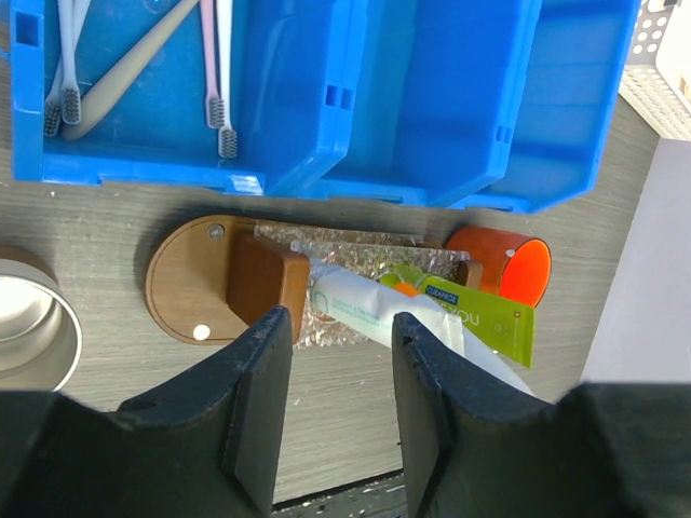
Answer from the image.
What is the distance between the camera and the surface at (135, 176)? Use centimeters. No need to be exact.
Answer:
27 centimeters.
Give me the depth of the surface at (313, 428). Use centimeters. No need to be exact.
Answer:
48 centimeters.
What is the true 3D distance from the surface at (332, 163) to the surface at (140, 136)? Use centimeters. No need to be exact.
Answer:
13 centimeters.
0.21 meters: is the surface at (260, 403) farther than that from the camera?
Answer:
No.
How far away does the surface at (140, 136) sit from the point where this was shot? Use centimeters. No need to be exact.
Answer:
31 centimeters.
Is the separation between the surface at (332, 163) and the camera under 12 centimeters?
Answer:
No.
